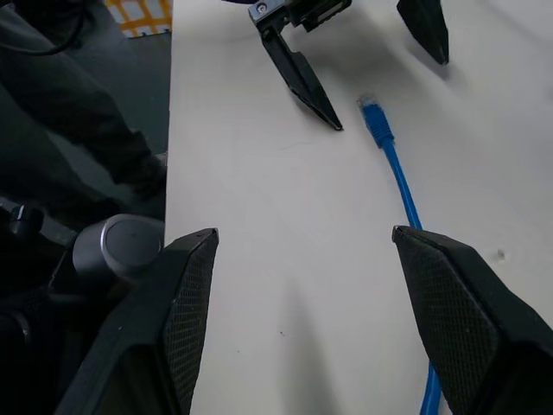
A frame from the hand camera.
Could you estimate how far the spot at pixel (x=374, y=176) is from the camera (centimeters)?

19.4 cm.

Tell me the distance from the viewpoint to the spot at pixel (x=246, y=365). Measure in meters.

0.158 m.

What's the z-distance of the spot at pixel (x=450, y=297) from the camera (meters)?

0.070 m.

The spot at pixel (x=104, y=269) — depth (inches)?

13.7 in.

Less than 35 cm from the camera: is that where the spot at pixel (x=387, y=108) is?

Yes.

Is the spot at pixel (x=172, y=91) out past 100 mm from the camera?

Yes.

